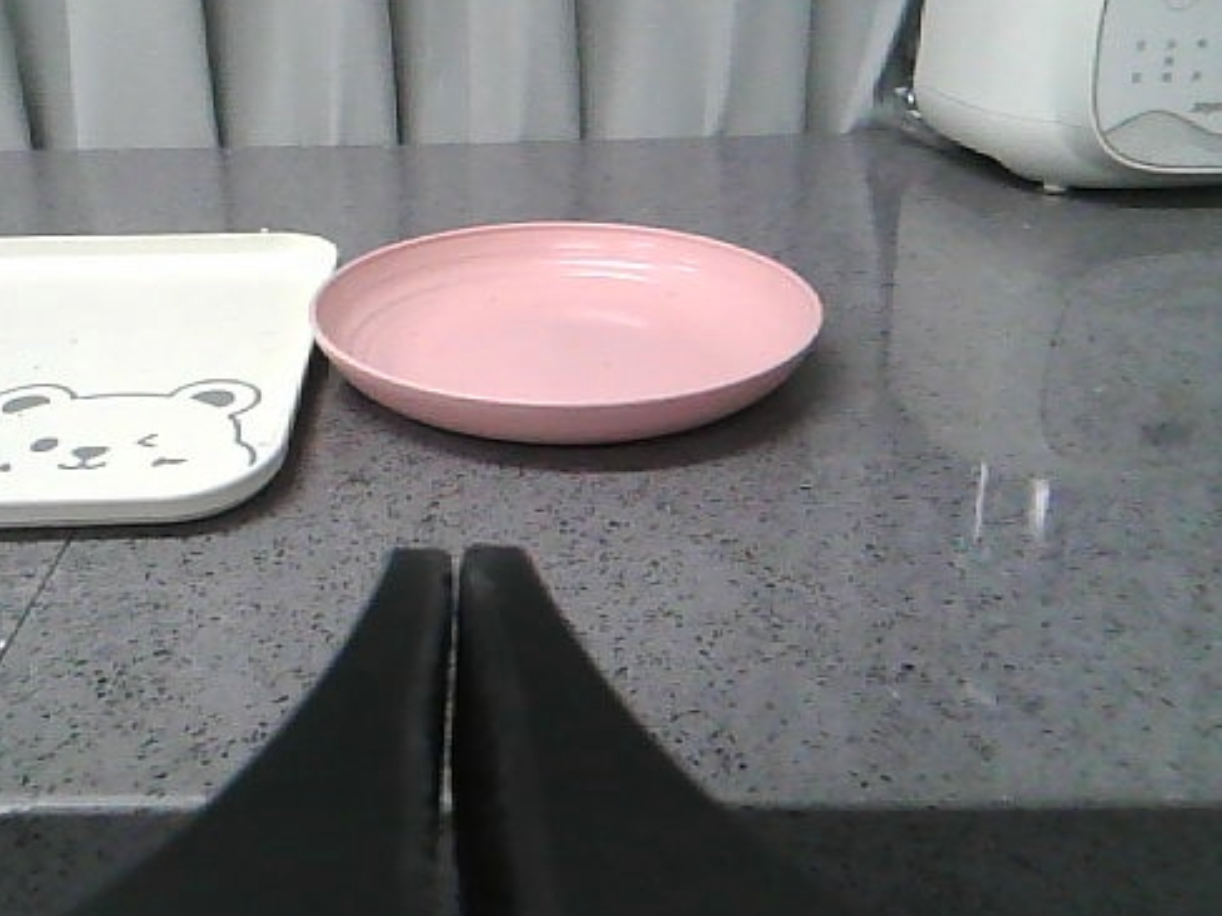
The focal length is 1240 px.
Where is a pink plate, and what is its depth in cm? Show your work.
Pixel: (540, 332)
Endpoints: (317, 332), (816, 332)
Size in the image = 816 - 317 = 499 px
True size ~ 18.5 cm
Depth = focal length * true size / size in the image = 1240 * 18.5 / 499 = 46.0 cm
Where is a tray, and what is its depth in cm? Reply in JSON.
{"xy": [89, 380], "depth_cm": 48.0}
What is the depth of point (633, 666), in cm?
31.5
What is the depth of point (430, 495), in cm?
39.7
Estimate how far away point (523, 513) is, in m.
0.386
